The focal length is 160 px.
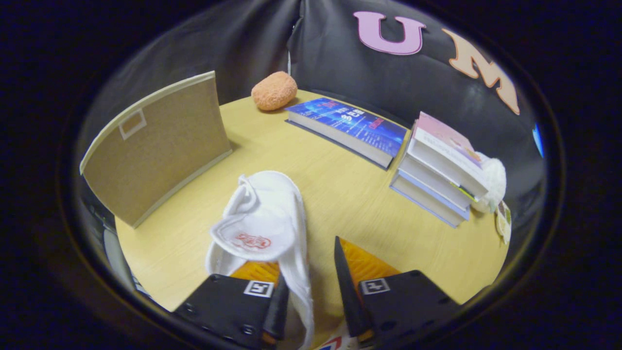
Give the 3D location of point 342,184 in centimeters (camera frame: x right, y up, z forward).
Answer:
(4.3, -0.6, 24.4)

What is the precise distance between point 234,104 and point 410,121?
631 millimetres

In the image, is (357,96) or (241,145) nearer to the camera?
(241,145)

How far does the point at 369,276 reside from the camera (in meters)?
0.077

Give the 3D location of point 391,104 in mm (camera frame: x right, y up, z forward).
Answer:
(284, 326, 477)

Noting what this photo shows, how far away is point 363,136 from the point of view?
10.82 inches

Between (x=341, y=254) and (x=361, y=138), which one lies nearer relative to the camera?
(x=341, y=254)

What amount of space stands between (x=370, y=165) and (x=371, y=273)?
0.772ft

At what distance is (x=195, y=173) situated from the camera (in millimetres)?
221

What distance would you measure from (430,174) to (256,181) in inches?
9.89

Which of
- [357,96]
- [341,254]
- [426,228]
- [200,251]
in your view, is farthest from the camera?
[357,96]

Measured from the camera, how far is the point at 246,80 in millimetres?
567

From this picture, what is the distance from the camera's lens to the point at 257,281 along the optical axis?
0.067m

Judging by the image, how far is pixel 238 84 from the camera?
0.569 metres

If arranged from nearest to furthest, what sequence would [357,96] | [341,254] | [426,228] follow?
[341,254], [426,228], [357,96]

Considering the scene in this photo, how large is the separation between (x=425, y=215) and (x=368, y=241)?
0.122 metres

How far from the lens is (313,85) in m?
0.610

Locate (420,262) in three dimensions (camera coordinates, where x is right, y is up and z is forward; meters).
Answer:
(0.142, -0.125, 0.152)

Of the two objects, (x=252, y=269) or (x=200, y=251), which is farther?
(x=200, y=251)

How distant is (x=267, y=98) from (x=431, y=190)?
422 mm

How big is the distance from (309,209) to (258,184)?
0.247 feet

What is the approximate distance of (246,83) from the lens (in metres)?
0.580

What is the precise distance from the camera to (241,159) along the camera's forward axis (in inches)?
10.39
